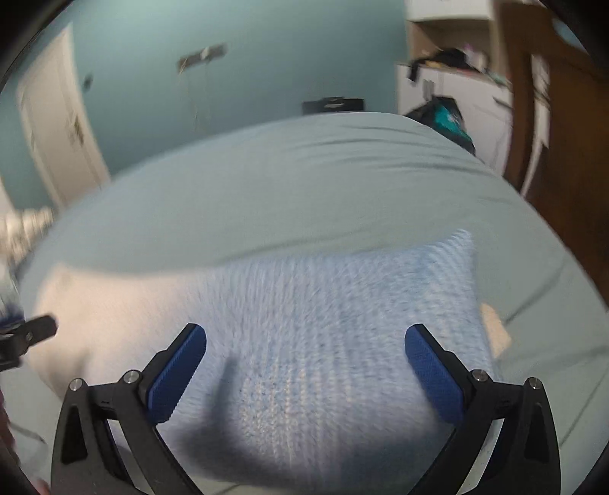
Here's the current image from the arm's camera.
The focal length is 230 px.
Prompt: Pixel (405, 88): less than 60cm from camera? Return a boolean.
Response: false

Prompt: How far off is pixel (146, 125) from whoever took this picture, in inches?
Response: 47.7

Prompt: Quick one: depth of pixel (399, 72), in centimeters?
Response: 113.1

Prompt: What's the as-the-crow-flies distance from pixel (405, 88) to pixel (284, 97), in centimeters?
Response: 81.5

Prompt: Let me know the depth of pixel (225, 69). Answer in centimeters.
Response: 107.9

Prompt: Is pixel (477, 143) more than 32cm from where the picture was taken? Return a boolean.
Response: true

